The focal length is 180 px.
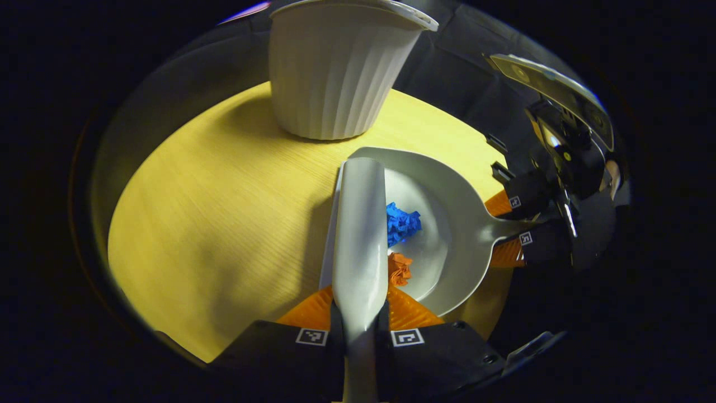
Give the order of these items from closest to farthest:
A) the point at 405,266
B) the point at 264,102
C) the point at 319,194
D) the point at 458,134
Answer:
the point at 405,266
the point at 319,194
the point at 264,102
the point at 458,134

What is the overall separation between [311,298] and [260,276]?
83 mm

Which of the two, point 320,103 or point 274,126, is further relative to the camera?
point 274,126

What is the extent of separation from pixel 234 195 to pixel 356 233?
0.17 meters

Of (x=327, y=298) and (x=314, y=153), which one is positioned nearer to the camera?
(x=327, y=298)

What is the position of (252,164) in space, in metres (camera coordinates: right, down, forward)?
(-0.148, -0.065, 0.217)

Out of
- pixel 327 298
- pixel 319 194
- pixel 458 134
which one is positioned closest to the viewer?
pixel 327 298

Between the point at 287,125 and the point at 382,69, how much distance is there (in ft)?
0.53

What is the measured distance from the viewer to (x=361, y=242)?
122 millimetres

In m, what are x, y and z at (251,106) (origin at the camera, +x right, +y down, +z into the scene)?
(-0.228, -0.241, 0.279)

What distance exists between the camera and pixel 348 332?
0.09m

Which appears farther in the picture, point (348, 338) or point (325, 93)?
point (325, 93)

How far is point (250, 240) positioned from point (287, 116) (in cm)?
18.9

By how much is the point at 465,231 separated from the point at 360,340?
18.6 cm

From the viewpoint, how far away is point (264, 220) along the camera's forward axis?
0.19m

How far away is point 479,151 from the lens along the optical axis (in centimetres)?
35.2

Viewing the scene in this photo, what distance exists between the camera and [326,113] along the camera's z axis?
0.654ft

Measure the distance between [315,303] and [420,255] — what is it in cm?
13.4

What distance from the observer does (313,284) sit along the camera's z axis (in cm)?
16.7

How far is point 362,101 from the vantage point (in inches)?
7.68

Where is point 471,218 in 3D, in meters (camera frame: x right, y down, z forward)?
(0.144, 0.019, 0.192)

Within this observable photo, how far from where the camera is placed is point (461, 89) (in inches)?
19.54

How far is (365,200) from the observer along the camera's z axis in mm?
138
